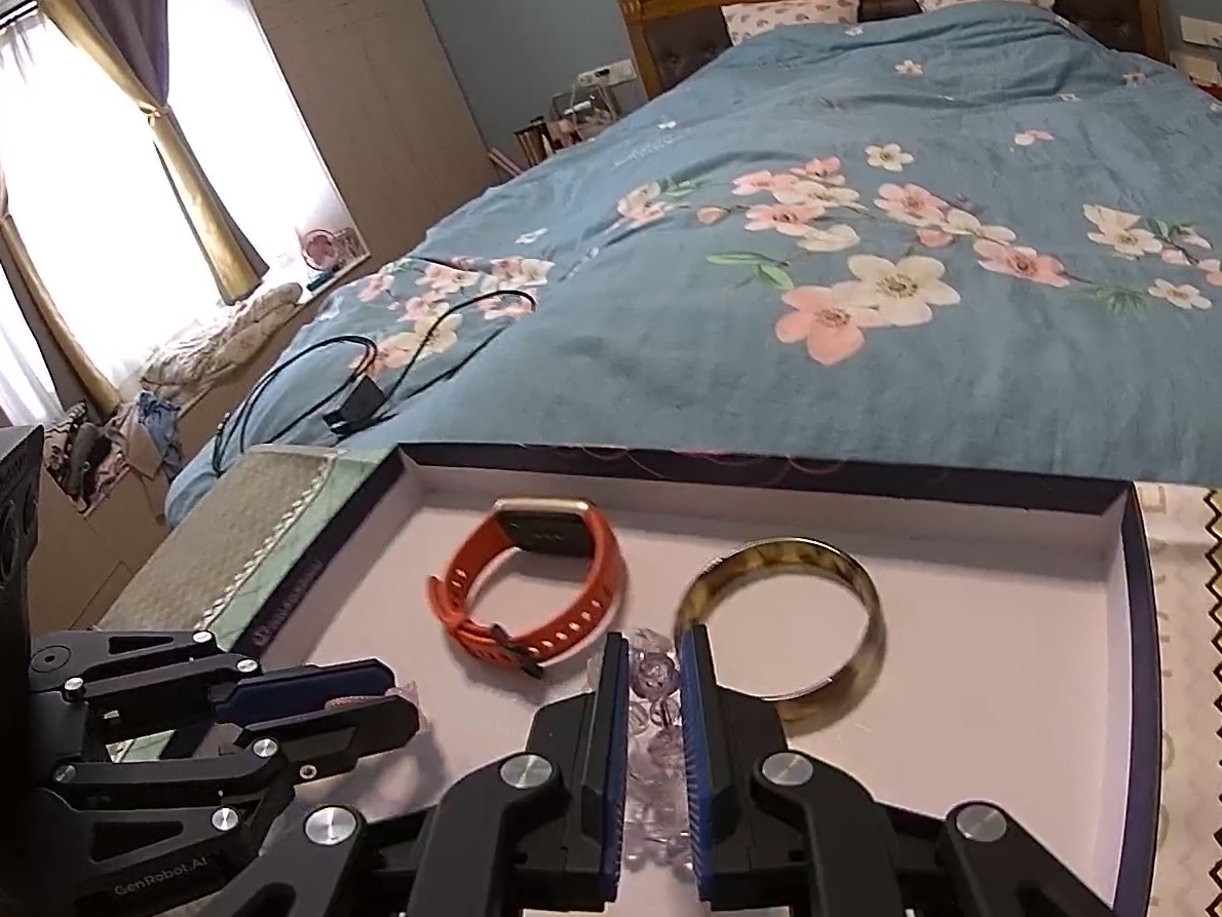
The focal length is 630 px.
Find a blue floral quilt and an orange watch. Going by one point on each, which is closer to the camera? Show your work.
Blue floral quilt: pixel (956, 237), depth ≈ 47.2 cm
Orange watch: pixel (574, 529), depth ≈ 21.8 cm
Compare the depths: 21.8 < 47.2
Closer to the camera: orange watch
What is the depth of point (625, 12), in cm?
178.4
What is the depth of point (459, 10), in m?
2.029
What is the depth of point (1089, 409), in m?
0.291
